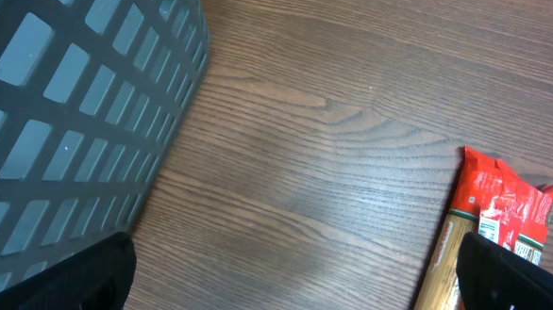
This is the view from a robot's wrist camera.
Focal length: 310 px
Going 0.16 m along the direction the fingers point: short of the basket at pixel x=83, y=93 still? Answer in JSON.
Answer:
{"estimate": false}
Compute the lateral displacement of the basket at pixel x=83, y=93 from the center of the fingertips. (in metres) Round it. Answer in JSON. Use signs: + is right.
Answer:
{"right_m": -0.10}
Where does the basket at pixel x=83, y=93 lie vertically with respect to the gripper's line of approach, according to the wrist camera? (in metres) Round it. Answer in JSON. Count up as positive.
Answer:
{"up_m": 0.03}
